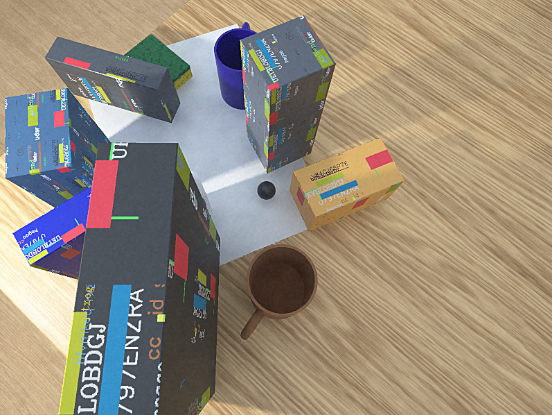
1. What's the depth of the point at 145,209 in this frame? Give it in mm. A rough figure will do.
roughly 243 mm
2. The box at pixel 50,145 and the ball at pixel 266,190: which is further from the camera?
the ball
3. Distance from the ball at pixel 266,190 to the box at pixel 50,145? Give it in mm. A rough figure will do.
roughly 260 mm
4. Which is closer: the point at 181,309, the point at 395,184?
the point at 181,309
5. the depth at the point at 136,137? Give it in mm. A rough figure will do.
roughly 570 mm
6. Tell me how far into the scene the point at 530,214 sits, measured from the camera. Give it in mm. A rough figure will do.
roughly 557 mm
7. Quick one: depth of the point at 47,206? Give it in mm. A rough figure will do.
roughly 534 mm
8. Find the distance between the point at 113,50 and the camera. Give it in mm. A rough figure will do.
roughly 1434 mm
